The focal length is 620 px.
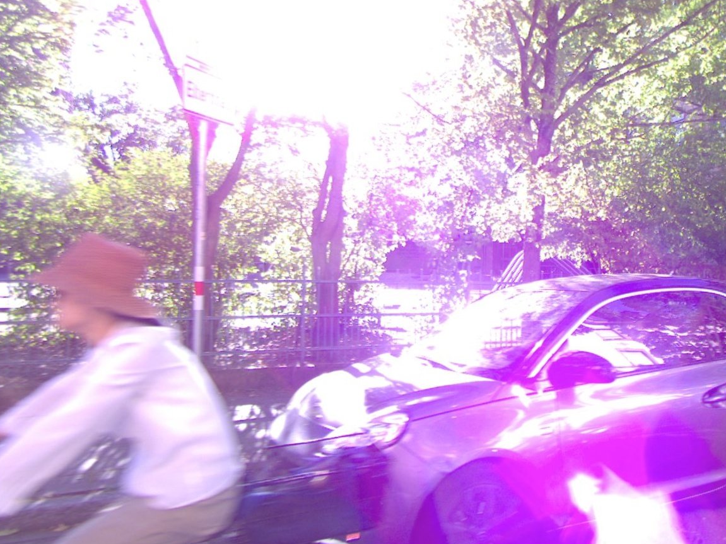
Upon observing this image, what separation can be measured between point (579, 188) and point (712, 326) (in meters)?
7.55

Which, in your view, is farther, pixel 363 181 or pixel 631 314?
pixel 363 181

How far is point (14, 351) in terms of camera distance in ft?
24.9

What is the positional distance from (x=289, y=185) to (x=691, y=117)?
23.8 feet

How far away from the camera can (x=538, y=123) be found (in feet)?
29.9

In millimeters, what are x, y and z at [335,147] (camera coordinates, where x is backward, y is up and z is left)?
(-7668, 1454, 315)

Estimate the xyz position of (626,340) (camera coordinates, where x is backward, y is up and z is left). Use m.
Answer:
(-3.72, -0.42, -1.66)

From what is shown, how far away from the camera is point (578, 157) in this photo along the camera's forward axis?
27.3ft

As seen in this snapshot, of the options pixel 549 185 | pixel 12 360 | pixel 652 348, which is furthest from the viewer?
pixel 549 185

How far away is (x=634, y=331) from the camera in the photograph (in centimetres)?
373

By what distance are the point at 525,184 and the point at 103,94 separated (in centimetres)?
7197

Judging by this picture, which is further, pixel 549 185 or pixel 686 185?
pixel 686 185

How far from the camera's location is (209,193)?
7357 millimetres

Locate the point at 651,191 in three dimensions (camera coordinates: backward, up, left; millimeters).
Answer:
(-9339, 1232, -4591)

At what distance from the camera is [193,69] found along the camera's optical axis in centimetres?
462

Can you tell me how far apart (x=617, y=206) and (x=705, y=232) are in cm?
260

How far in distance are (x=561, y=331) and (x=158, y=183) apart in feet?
22.7

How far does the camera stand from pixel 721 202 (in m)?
8.78

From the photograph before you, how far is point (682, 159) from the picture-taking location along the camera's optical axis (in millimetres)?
9887

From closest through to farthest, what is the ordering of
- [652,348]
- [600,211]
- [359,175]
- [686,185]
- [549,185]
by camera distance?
1. [652,348]
2. [549,185]
3. [600,211]
4. [686,185]
5. [359,175]

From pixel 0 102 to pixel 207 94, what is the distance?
51.0ft

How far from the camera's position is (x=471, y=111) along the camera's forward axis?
9.11 metres

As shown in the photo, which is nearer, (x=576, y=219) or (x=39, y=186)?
(x=576, y=219)
